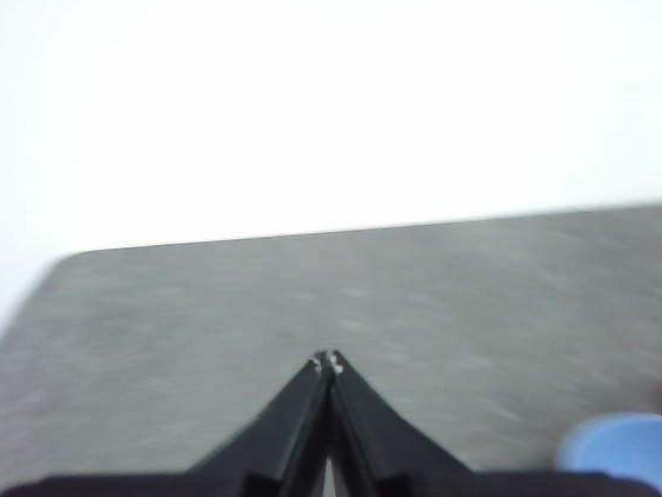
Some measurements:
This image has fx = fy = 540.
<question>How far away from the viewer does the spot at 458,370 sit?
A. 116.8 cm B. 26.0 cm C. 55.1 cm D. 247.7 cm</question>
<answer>C</answer>
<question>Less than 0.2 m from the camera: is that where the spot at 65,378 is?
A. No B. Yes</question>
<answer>A</answer>
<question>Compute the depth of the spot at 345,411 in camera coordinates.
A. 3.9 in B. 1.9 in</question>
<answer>A</answer>
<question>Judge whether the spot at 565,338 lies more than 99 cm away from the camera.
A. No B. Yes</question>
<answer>A</answer>
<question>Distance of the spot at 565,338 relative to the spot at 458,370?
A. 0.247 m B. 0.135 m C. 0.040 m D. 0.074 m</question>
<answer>B</answer>
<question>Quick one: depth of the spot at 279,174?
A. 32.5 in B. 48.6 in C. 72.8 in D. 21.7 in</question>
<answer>A</answer>
